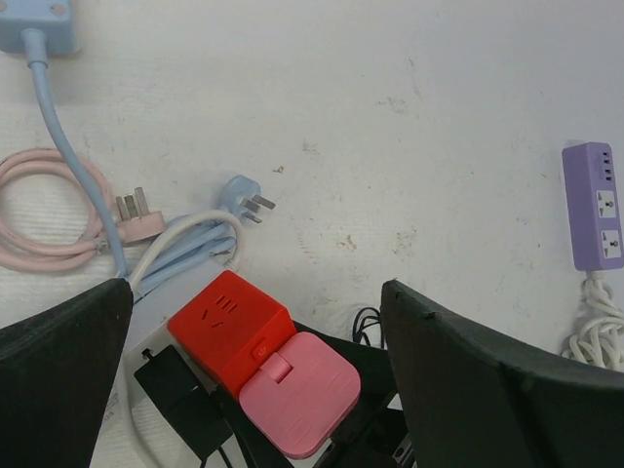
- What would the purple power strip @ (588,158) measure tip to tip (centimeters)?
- 15.4 cm
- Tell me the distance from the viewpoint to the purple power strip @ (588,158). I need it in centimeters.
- 51.2 cm
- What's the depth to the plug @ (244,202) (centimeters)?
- 33.3 cm
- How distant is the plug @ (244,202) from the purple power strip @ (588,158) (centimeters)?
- 45.5 cm
